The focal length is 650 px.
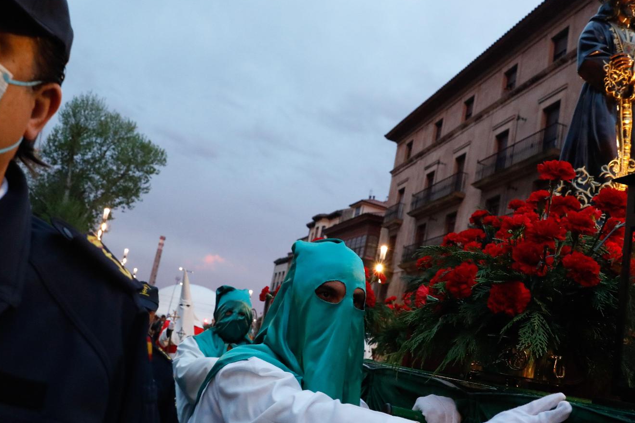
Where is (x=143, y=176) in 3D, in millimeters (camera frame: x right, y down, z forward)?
(-9319, -1861, 34648)

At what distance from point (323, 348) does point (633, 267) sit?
1095mm

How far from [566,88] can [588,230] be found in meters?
20.8

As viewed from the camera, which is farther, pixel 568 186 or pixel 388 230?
pixel 388 230

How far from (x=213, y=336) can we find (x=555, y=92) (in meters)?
19.1

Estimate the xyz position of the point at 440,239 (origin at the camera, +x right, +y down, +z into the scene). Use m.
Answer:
(5.00, 1.14, 26.84)

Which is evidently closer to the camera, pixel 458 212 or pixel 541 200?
pixel 541 200

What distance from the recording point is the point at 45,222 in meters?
1.31

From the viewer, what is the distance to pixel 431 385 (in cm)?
254

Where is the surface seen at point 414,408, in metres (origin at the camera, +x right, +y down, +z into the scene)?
(0.36, 0.74, 2.47)

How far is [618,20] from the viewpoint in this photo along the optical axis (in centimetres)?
574

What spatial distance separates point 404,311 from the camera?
3413 mm

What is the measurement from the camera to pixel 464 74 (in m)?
28.7

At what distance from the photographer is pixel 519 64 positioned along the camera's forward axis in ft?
83.3

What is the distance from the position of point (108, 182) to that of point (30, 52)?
114ft

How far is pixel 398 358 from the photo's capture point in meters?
3.45

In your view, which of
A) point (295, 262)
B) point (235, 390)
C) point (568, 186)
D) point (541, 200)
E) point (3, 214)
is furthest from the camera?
point (568, 186)

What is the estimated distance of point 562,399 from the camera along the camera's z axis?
179 centimetres

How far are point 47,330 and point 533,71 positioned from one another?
82.2ft

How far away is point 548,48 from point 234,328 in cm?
2031

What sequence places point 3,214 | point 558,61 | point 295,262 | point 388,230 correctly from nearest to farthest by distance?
point 3,214, point 295,262, point 558,61, point 388,230

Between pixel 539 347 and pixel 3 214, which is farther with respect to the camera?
pixel 539 347

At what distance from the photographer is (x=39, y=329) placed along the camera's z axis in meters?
1.08
